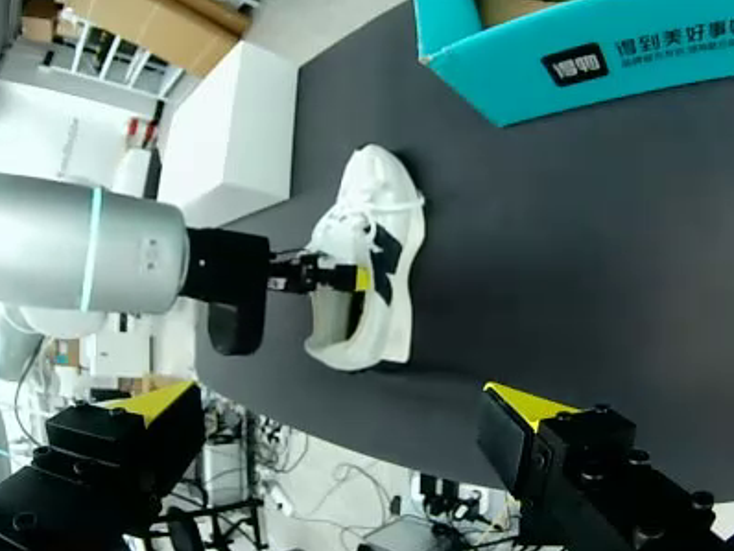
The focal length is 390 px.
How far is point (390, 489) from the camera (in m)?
1.279
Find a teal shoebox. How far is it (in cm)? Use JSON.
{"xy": [646, 43], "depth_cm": 22.0}
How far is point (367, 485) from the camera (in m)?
1.364
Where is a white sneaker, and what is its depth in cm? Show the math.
Pixel: (371, 231)
Endpoints: (349, 369), (377, 146)
Span in the image = sqrt((377 - 349)**2 + (369 - 146)**2) = 225 px
Physical span ~ 27.5 cm
Distance = focal length * physical span / span in the image = 390 * 27.5 / 225 = 47.7 cm
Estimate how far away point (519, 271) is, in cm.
38.1
